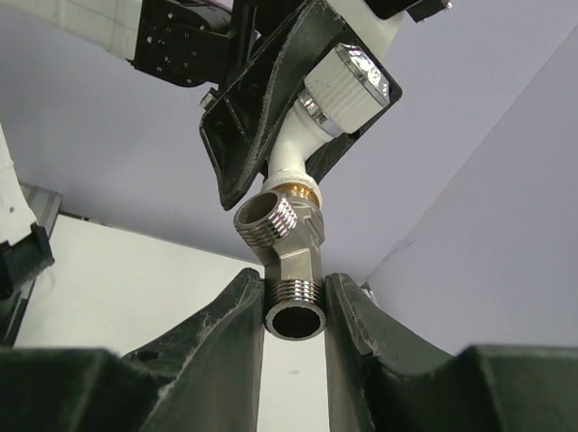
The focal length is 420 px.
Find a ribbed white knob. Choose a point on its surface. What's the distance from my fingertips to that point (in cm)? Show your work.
Where the fingertips would meet: pixel (295, 280), depth: about 14.9 cm
Ribbed white knob: pixel (347, 83), depth: about 18.9 cm
Forward = object depth - fingertip depth = 18.9 - 14.9 = 4.0 cm
Right of the fingertips: about 2.2 cm
Down from the fingertips: about -8.4 cm
Straight-line distance = sqrt(forward^2 + right^2 + down^2) = sqrt(4.0^2 + 2.2^2 + (-8.4)^2) = 9.6 cm
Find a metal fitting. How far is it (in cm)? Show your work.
Position in the image: (279, 218)
Opposite edges: (269, 191), (313, 336)
Apparent size = sqrt((313 - 269)^2 + (336 - 191)^2) = 152 px
True size: about 5.2 cm
Distance from the camera = focal length * true size / apparent size = 420 * 5.2 / 152 = 14.4 cm
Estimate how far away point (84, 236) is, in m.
0.727
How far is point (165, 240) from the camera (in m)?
0.880
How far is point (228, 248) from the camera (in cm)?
93.8
